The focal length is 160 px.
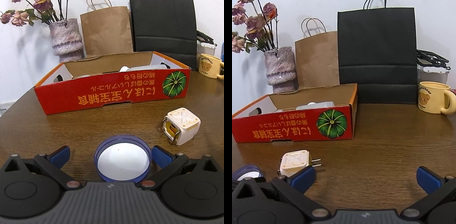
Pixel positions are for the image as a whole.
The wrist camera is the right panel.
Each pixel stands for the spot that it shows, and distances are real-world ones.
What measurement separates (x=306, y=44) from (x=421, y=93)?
47.1 cm

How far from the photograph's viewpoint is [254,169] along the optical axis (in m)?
0.226

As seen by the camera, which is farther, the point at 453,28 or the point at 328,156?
the point at 453,28

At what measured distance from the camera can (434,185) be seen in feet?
0.274

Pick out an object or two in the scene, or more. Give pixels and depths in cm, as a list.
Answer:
- black paper bag [376,57]: 46.3 cm
- adapter [295,162]: 19.8 cm
- yellow bear mug [435,97]: 36.7 cm
- brown paper bag [317,61]: 57.1 cm

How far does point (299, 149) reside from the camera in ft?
0.952

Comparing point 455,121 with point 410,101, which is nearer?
point 455,121

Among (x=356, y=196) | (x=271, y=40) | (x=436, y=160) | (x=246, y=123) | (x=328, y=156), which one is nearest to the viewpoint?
(x=356, y=196)

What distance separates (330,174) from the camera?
0.711ft

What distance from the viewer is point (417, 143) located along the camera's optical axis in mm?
259

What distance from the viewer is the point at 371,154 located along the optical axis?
0.820 ft

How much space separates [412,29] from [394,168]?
1.344ft

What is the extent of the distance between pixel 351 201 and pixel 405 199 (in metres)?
0.066

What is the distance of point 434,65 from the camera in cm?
41.5

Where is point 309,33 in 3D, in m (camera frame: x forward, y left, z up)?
(0.598, 0.157, 0.340)

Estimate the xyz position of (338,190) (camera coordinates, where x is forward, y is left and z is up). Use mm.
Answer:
(184, 10, -101)

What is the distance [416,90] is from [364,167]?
1.124ft

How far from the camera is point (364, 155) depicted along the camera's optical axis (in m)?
0.249
